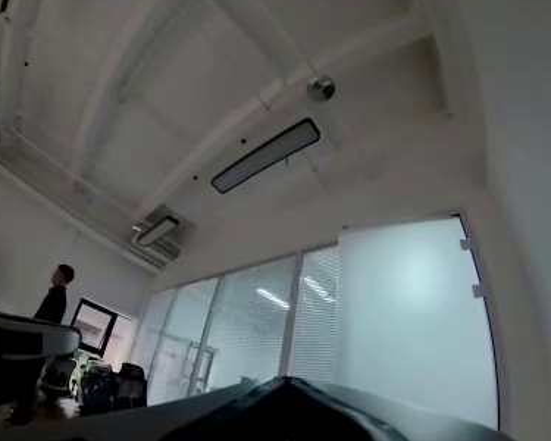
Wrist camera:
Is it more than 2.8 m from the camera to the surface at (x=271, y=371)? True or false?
False

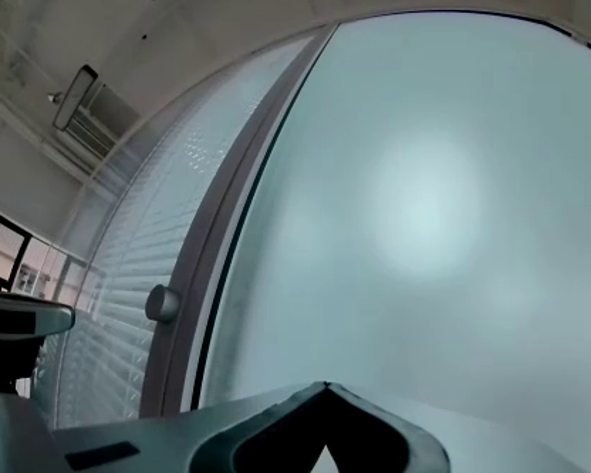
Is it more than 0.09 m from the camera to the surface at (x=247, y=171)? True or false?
True

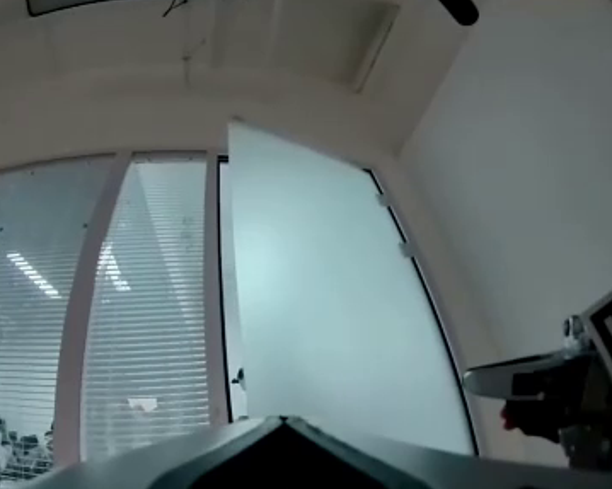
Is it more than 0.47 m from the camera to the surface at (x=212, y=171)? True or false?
True

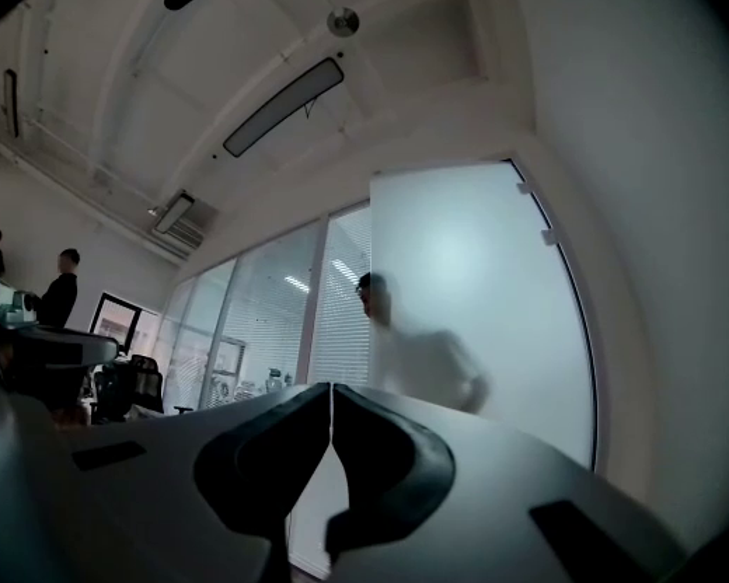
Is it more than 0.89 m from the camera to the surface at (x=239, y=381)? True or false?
True

